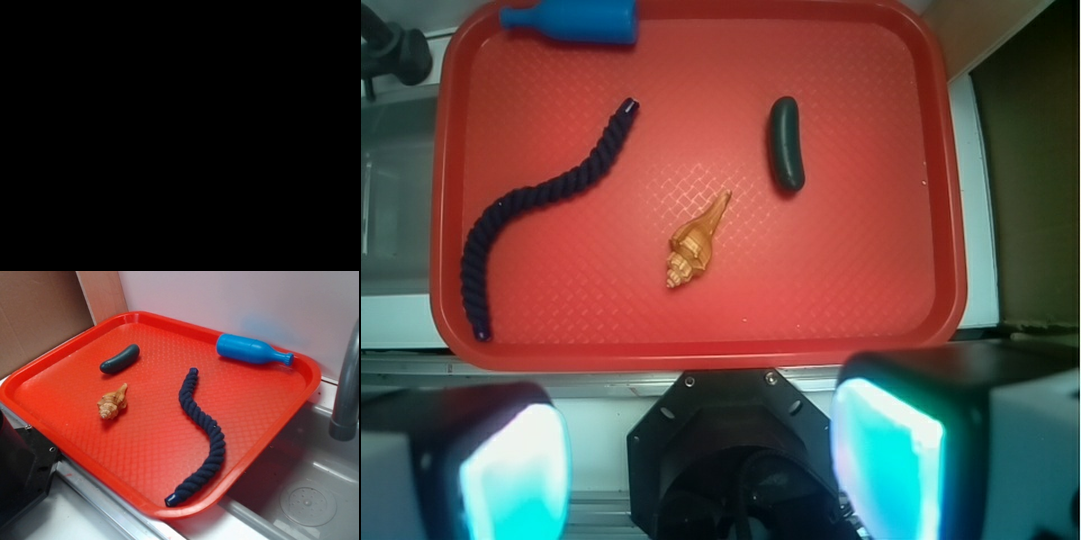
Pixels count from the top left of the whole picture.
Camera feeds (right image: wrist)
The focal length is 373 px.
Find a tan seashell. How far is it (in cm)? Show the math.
Position in the image: (695, 242)
Opposite edges: (675, 232), (712, 243)
Apparent size = sqrt((712 - 675)**2 + (243 - 232)**2) = 39 px
Real size ~ 2.7 cm
Distance = focal length * real size / apparent size = 373 * 2.7 / 39 = 25.8 cm
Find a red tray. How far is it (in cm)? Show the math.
Position in the image: (697, 326)
Opposite edges: (434, 185), (957, 185)
Apparent size = 957 - 434 = 523 px
Real size ~ 40.4 cm
Distance = focal length * real size / apparent size = 373 * 40.4 / 523 = 28.8 cm
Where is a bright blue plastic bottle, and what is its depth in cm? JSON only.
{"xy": [573, 22], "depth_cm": 27.0}
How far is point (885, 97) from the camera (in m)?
0.294
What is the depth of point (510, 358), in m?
0.265
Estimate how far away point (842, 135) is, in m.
0.292
